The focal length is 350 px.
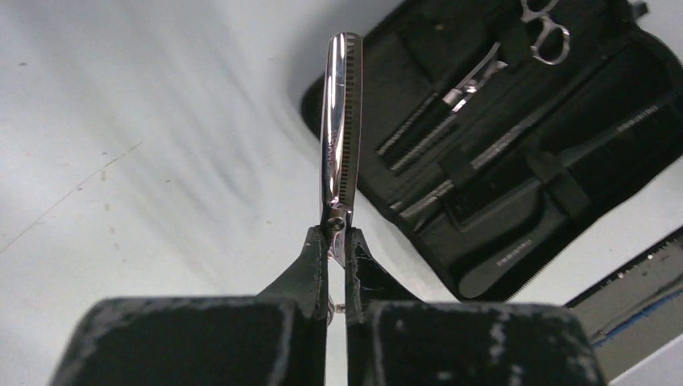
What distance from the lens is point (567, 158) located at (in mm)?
245

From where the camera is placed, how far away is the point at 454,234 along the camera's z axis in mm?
250

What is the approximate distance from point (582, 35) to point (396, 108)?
13.7cm

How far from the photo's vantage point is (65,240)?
0.207 metres

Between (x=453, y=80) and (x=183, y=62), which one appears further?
(x=453, y=80)

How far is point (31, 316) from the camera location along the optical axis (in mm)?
217

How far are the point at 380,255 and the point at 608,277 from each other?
8.92 inches

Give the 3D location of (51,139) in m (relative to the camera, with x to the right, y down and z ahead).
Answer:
(-0.162, -0.030, 0.190)

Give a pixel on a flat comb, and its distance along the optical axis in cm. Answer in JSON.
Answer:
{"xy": [523, 250], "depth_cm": 25.3}

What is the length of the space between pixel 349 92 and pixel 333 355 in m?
0.072

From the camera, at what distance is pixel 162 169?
20.7cm

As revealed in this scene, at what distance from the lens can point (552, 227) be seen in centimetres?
25.2

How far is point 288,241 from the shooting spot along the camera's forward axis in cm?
23.8

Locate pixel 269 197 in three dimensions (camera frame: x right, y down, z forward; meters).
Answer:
(-0.049, 0.003, 0.226)

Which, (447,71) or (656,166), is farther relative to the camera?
(656,166)

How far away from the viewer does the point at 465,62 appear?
0.214 m

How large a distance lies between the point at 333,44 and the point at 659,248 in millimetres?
380

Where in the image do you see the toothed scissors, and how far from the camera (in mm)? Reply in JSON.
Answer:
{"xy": [340, 137], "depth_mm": 113}

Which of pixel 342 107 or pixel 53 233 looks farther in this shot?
pixel 53 233
